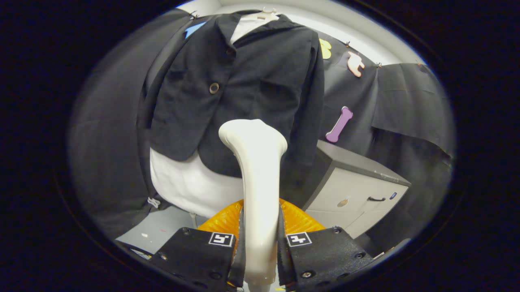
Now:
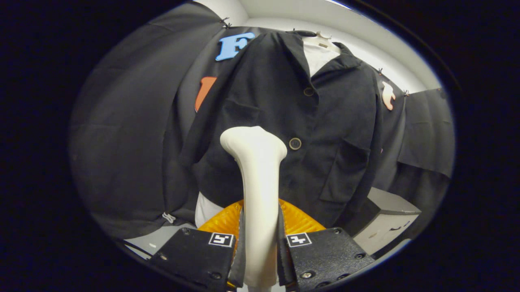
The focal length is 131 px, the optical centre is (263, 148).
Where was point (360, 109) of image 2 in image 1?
[285, 56]
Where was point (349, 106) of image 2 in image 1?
[270, 55]
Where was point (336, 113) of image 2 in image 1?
[255, 62]
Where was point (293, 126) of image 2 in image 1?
[212, 77]
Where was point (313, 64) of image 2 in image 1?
[240, 31]
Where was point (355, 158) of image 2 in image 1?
[280, 98]
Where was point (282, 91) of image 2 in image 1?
[207, 56]
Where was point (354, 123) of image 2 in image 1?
[277, 67]
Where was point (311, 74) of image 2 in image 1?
[235, 38]
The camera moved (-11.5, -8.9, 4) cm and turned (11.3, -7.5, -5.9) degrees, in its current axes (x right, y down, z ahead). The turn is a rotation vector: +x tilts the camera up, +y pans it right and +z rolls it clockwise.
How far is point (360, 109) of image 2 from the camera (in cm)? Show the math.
Same point in image 1: (285, 56)
Lens distortion: too large to triangulate
Estimated depth: about 22.7 cm
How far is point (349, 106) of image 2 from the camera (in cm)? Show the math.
Same point in image 1: (270, 55)
Lens distortion: too large to triangulate
Estimated depth: about 22.7 cm
